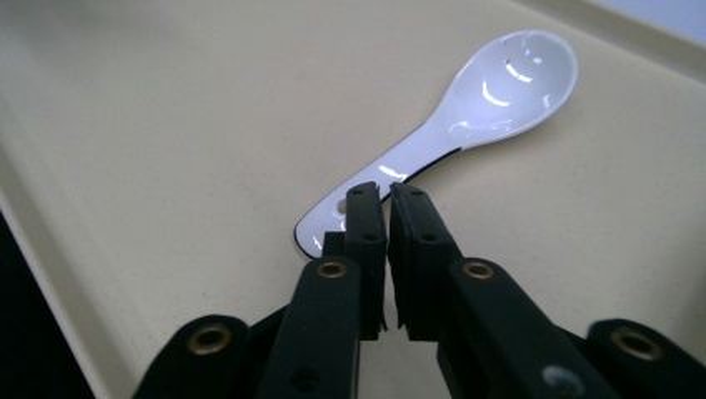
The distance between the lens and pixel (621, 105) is 16 centimetres.
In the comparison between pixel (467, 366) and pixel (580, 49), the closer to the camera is pixel (467, 366).
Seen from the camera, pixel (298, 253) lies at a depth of 13 centimetres.
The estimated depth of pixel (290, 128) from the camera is 16 centimetres.
